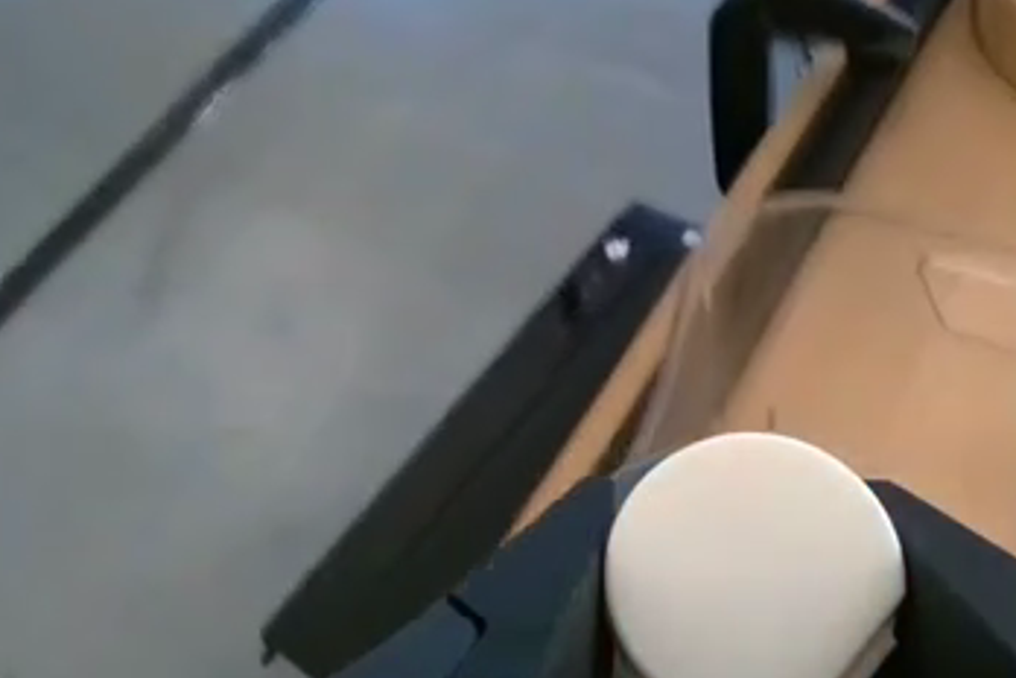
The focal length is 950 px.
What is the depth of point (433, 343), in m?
1.360
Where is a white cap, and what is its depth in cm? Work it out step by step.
Pixel: (754, 542)
Endpoints: (615, 625), (901, 554)
Size in pixels = √((901 - 615)² + (625 - 554)²) = 295 px
Real size ≈ 2.7 cm
Distance from the camera = focal length · real size / size in pixels = 950 · 2.7 / 295 = 8.7 cm
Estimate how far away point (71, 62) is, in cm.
172.2
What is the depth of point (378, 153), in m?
1.556
